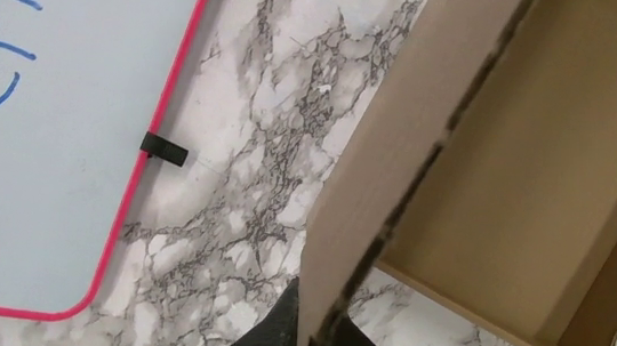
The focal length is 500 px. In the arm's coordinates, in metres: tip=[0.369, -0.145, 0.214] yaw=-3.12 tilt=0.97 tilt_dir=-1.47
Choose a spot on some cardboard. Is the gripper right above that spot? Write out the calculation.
Cardboard: at (590, 58)
Going straight down, the gripper lands at: (356, 280)
Error right in the image: about 0.158 m
Error up in the image: about 0.149 m
Image right, in the arm's axes = (cos(yaw), sin(yaw)) = (cos(-3.12), sin(-3.12)) = (-1.000, -0.022)
Image up, in the arm's axes = (-sin(yaw), cos(yaw)) = (0.022, -1.000)
Move = error right * image right + error up * image up = 0.158 * (-1.000, -0.022) + 0.149 * (0.022, -1.000) = (-0.155, -0.152) m
Goal = tip + move = (0.369, -0.145) + (-0.155, -0.152) = (0.214, -0.297) m
Length of the move = sqrt((-0.155)^2 + (-0.152)^2) = 0.217 m
Lined up (within 0.02 m)? 0.217 >= 0.02, so no
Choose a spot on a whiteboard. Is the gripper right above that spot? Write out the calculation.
Whiteboard: at (14, 41)
Going straight down, the gripper lands at: (356, 280)
Error right in the image: about -0.183 m
Error up in the image: about 0.133 m
Image right, in the arm's axes = (cos(yaw), sin(yaw)) = (cos(-3.12), sin(-3.12)) = (-1.000, -0.022)
Image up, in the arm's axes = (-sin(yaw), cos(yaw)) = (0.022, -1.000)
Move = error right * image right + error up * image up = -0.183 * (-1.000, -0.022) + 0.133 * (0.022, -1.000) = (0.186, -0.129) m
Goal = tip + move = (0.369, -0.145) + (0.186, -0.129) = (0.555, -0.274) m
Length of the move = sqrt(0.186^2 + (-0.129)^2) = 0.226 m
Lined up (within 0.02 m)? 0.226 >= 0.02, so no
